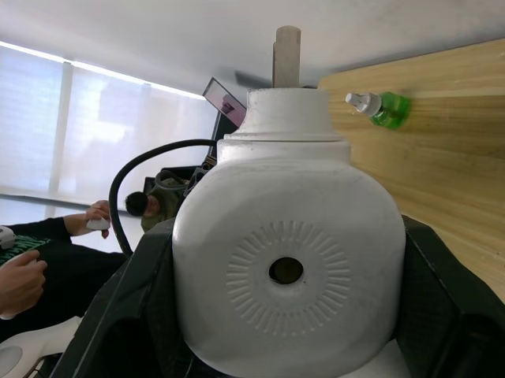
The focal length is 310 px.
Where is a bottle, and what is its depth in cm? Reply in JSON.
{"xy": [387, 108], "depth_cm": 38.7}
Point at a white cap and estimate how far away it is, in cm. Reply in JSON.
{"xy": [367, 102], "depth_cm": 38.4}
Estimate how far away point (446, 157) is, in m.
0.327
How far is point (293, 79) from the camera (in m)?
0.085
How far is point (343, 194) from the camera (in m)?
0.070
